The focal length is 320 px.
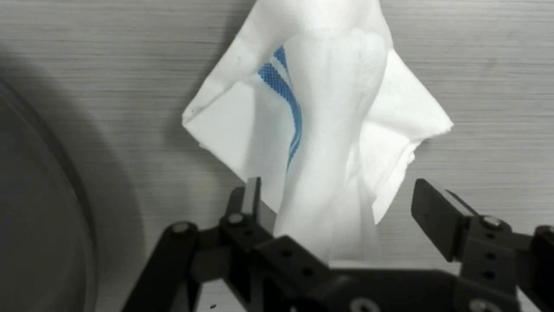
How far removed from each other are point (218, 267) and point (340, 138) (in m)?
0.086

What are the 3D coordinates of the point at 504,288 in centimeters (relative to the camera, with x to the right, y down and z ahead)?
(5.8, 3.4, 8.1)

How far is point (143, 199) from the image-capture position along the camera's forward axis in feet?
0.806

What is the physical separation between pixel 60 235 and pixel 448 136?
310 mm

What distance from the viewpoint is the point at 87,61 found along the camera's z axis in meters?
0.210

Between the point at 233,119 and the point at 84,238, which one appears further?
the point at 84,238

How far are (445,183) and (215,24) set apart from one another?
0.210 metres

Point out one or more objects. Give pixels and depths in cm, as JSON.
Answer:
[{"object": "pan", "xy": [39, 199], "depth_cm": 23.9}]

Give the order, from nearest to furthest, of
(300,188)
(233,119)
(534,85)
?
(300,188), (233,119), (534,85)

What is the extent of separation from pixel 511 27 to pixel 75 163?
0.321 meters

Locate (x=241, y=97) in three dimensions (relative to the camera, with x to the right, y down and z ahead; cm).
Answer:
(-2.2, -3.7, 19.5)

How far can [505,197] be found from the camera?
0.854 feet

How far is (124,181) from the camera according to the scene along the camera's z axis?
0.787 ft

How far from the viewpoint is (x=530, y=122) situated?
23.9 centimetres

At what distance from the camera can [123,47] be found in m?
0.209

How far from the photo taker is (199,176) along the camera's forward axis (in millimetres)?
241

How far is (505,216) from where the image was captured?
266mm

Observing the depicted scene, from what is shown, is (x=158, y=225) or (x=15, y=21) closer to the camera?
(x=15, y=21)
